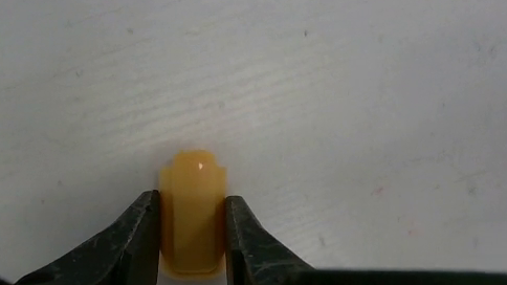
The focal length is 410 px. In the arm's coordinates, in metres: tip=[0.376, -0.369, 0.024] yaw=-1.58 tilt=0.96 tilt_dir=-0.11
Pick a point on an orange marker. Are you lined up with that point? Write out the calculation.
Orange marker: at (192, 184)
Where the gripper would land, going straight down: (194, 204)
Gap right in the image ≈ -0.002 m
Gap up in the image ≈ 0.007 m
Image right, in the arm's axes = (cos(yaw), sin(yaw)) = (cos(-1.58), sin(-1.58)) = (-0.009, -1.000)
Image up, in the arm's axes = (-sin(yaw), cos(yaw)) = (1.000, -0.009)
Move = gap right · image right + gap up · image up = -0.002 · (-0.009, -1.000) + 0.007 · (1.000, -0.009) = (0.007, 0.002) m
Target = tip + move = (0.376, -0.369) + (0.007, 0.002) = (0.383, -0.367) m
Length of the move = √(0.007² + 0.002²) = 0.007 m
Lined up (within 0.02 m)? 0.007 < 0.02, so yes
